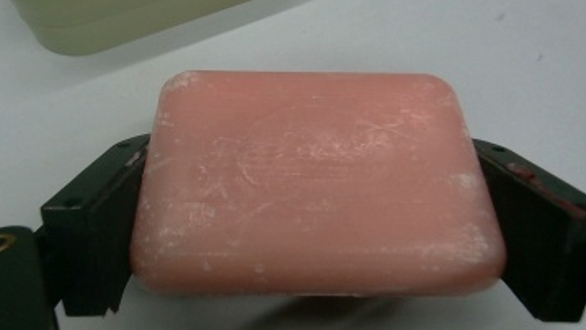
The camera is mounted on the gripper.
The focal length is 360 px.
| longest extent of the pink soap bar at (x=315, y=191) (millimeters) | 69 |
